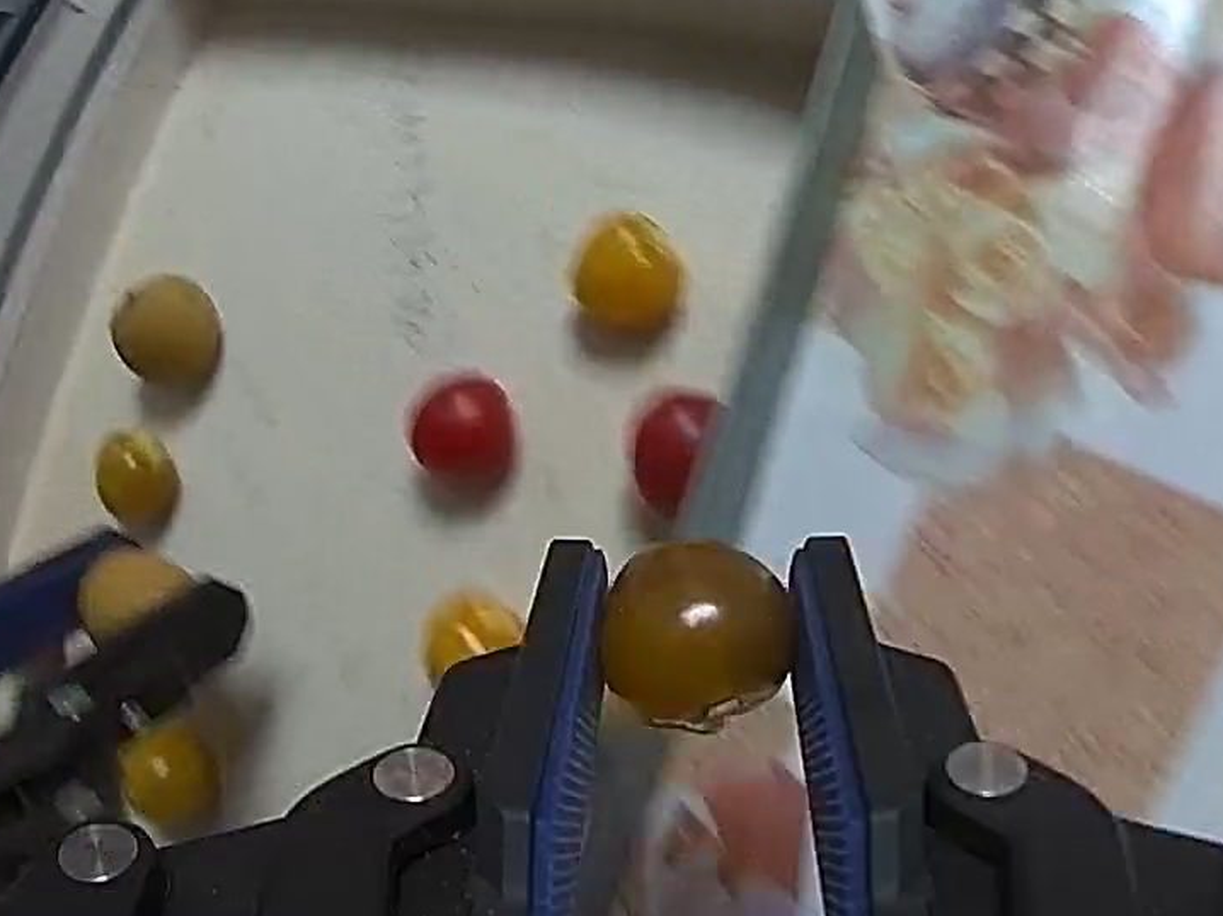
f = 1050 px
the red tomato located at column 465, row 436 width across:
21 mm
